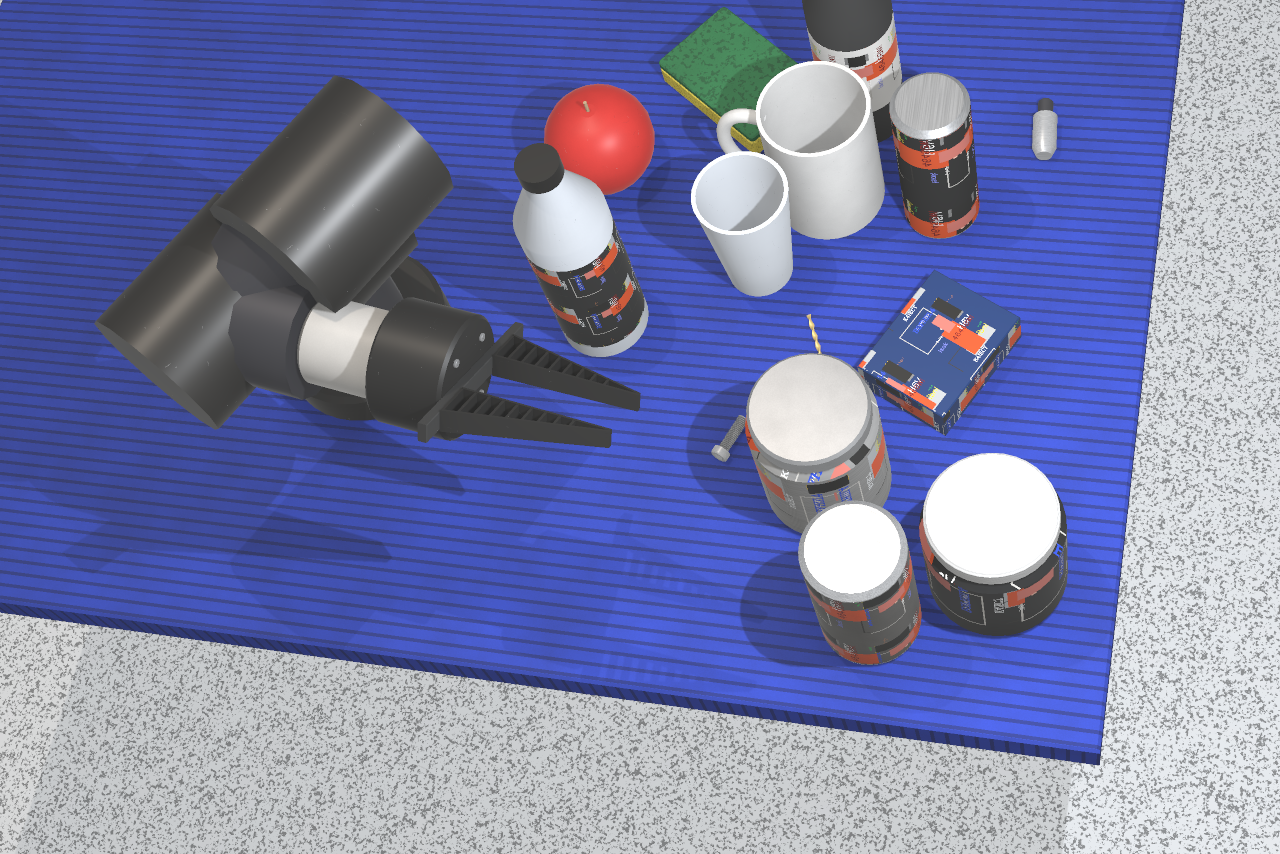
The distance from the can at (935, 154) to point (644, 531) is 32 cm.
The depth of the plug at (1044, 130) is 142 cm.
Measured in 3D, the distance from the plug at (1044, 130) to the bolt at (729, 440) is 32 cm.
distance from the cup at (742, 206) to point (130, 603) is roughly 52 cm
